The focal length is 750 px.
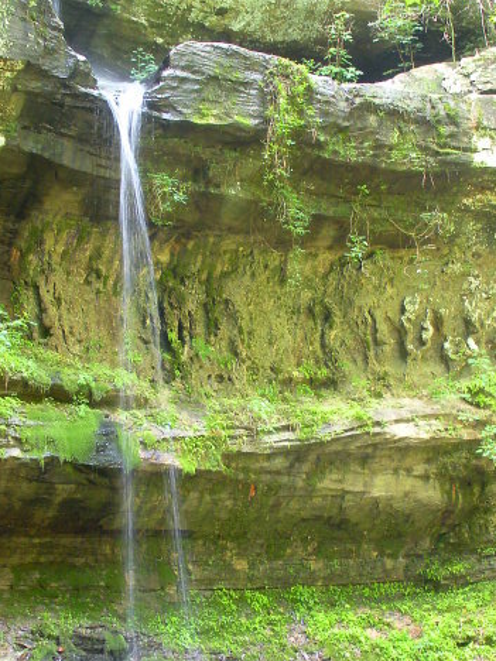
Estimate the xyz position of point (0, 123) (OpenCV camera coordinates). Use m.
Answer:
(-2.79, -2.34, 8.53)

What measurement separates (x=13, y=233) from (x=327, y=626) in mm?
6344

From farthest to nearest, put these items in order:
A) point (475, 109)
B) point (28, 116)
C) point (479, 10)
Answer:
point (479, 10)
point (475, 109)
point (28, 116)

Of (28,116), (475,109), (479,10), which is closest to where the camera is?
(28,116)

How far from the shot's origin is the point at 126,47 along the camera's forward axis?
11977mm

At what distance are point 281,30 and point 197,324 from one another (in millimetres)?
5488

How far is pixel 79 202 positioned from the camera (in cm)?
967

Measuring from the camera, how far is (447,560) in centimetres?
1087

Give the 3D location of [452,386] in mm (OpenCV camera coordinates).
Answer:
(2975, 807, 10892)

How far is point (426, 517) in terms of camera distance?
1058cm

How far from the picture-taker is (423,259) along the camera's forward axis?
11.6 meters

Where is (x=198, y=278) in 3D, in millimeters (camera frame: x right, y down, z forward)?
(-705, -741, 10790)

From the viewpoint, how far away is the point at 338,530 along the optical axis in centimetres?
1033

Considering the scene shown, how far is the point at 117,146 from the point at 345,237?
3.76m

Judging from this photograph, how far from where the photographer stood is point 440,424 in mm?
10286

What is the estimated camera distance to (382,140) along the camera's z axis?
10155 mm

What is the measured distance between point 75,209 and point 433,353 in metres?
5.67

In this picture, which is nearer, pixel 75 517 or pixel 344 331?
pixel 75 517

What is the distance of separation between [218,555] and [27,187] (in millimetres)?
5235

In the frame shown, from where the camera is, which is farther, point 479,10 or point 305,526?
point 479,10

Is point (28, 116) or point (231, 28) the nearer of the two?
point (28, 116)

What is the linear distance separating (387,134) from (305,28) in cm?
363

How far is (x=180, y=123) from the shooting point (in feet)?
29.7
